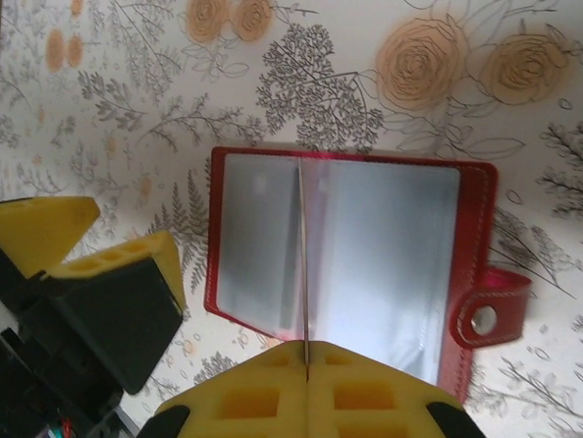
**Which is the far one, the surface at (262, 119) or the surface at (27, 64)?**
The surface at (27, 64)

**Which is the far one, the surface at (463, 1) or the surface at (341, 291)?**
The surface at (341, 291)

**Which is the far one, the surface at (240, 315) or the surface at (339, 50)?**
The surface at (240, 315)

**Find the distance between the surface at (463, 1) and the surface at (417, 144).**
60 mm

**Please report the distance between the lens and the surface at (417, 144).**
166 mm

